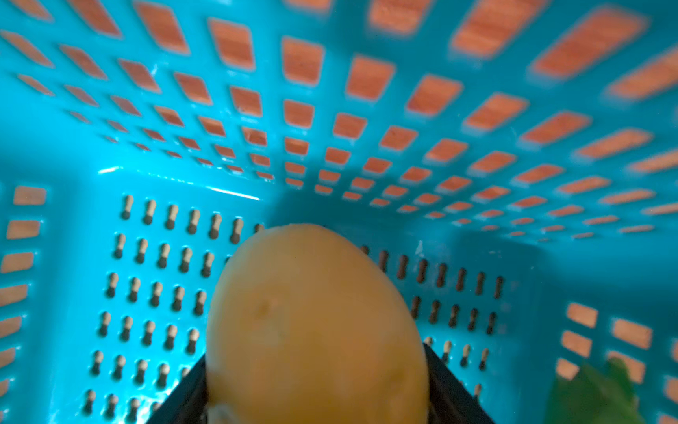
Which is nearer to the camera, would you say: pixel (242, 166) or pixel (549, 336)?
pixel (242, 166)
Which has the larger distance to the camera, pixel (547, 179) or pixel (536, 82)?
pixel (547, 179)
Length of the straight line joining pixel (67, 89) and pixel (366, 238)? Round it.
4 in
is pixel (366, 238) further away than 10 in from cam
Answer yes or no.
no
